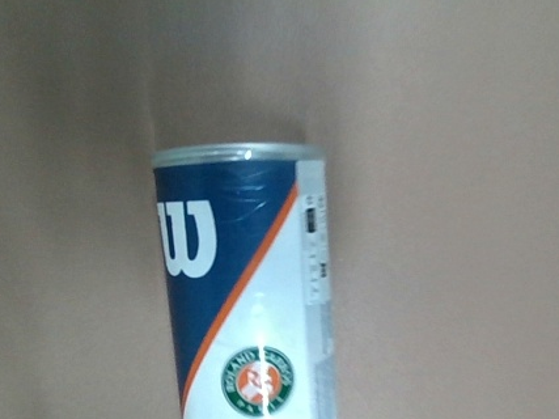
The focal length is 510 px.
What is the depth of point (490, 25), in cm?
26.6
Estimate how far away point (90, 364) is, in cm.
26.6
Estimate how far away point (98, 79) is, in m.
0.24
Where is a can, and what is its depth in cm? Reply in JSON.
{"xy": [240, 204], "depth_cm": 16.3}
